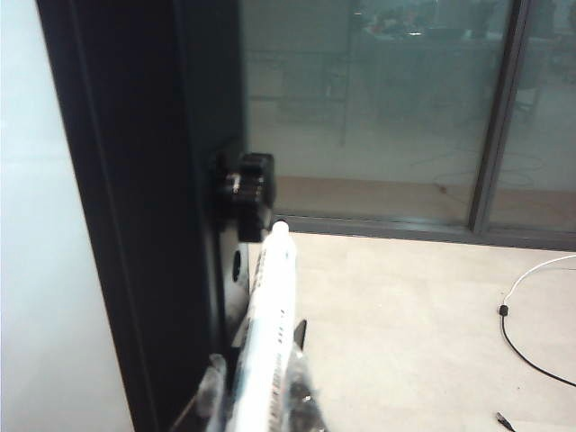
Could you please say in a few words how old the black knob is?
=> Can't tell from the photo.
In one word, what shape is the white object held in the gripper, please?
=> Cylindrical
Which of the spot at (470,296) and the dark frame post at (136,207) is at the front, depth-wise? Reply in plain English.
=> The dark frame post at (136,207) is closer.
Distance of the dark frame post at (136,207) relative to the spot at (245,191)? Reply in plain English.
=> About 0.02 meters.
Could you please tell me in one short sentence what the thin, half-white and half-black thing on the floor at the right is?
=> It is a cable lying on the floor.
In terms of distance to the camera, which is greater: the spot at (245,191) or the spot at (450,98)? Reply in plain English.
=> I'd go with the spot at (450,98).
